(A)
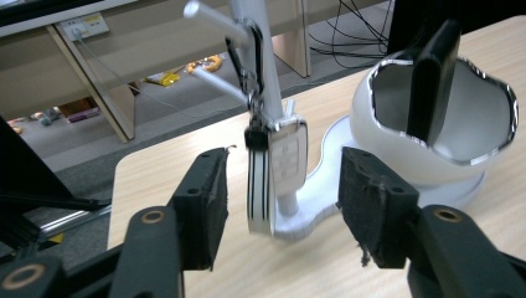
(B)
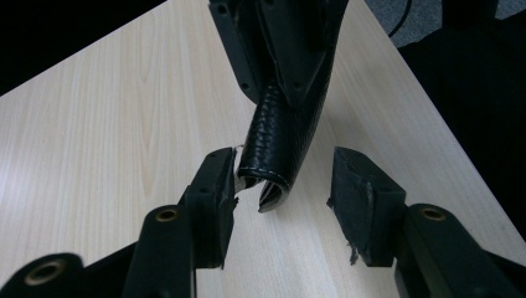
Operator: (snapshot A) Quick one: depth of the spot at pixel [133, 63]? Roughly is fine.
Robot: 1312 mm
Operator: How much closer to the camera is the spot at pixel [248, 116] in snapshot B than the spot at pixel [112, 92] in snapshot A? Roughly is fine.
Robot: 1256 mm
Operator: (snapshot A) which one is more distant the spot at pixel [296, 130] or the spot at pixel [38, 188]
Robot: The spot at pixel [38, 188]
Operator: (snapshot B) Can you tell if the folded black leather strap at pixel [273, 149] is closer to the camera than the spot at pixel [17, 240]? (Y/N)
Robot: Y
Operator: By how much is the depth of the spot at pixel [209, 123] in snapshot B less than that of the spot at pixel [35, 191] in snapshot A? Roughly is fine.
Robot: 796 mm
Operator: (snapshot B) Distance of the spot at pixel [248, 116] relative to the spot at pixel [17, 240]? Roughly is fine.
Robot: 264 mm
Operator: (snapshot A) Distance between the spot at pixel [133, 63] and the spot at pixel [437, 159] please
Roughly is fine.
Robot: 1413 mm
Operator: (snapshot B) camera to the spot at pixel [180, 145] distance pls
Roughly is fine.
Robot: 264 mm
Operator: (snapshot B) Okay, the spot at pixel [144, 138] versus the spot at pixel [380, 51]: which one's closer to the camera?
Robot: The spot at pixel [380, 51]
